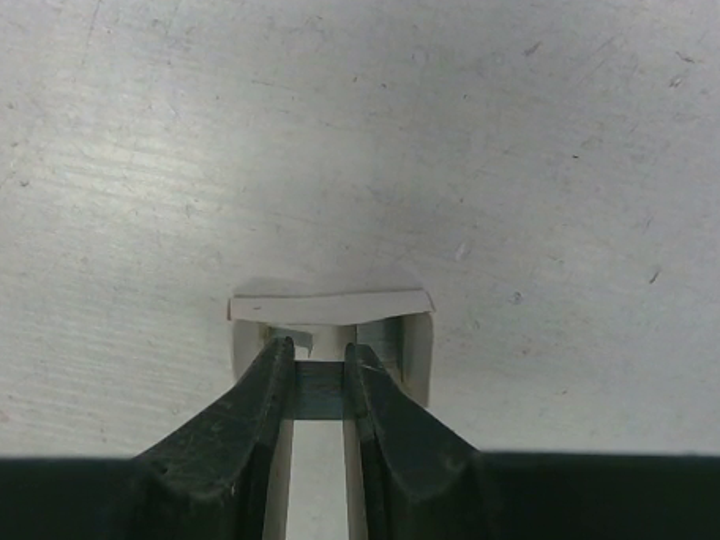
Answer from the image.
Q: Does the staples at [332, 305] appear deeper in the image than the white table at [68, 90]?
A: yes
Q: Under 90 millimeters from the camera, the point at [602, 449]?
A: no
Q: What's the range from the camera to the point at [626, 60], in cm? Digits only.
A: 14.8
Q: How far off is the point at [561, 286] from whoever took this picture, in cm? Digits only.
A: 17.2
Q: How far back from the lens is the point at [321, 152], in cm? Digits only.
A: 15.2
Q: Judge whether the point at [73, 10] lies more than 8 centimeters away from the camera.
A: yes
